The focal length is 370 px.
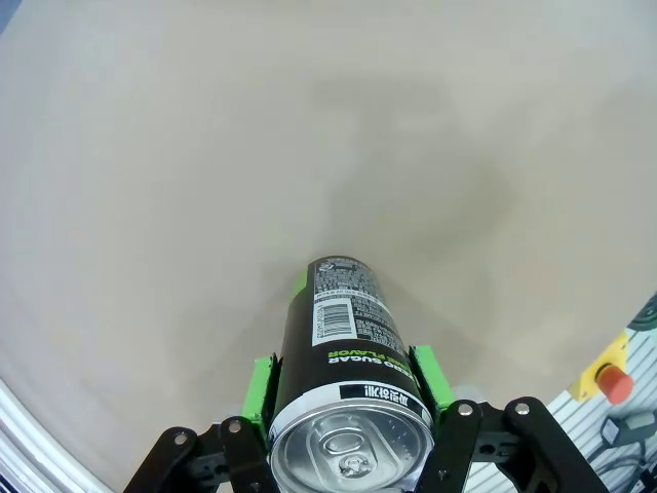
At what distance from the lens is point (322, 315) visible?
0.477ft

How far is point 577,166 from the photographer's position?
0.22m

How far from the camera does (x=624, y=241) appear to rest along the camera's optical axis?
0.750ft

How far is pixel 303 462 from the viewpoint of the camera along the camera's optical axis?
0.334 ft

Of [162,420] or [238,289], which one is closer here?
[238,289]

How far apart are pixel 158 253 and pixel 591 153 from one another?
31.8 centimetres

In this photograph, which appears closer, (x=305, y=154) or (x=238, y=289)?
(x=305, y=154)

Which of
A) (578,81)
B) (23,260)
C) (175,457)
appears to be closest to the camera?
(175,457)

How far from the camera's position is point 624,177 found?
0.22 meters

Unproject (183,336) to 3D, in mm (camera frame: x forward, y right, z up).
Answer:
(259, -114, -53)

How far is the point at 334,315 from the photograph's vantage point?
14.3cm

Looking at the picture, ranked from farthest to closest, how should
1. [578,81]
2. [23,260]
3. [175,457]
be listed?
[23,260]
[578,81]
[175,457]

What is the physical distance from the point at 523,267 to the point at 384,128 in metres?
0.13

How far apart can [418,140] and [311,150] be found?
67 mm

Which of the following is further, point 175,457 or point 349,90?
point 349,90

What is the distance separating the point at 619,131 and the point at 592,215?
6.9cm

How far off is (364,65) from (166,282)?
0.654ft

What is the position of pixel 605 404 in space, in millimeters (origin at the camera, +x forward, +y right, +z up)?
(428, 404, -208)

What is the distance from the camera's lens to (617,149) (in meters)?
0.21

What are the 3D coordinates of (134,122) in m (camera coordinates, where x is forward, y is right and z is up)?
(0.218, -0.139, 0.099)

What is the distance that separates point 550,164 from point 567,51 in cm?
8.7

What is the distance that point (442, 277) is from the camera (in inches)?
9.49

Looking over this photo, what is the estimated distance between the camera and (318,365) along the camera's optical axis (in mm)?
112
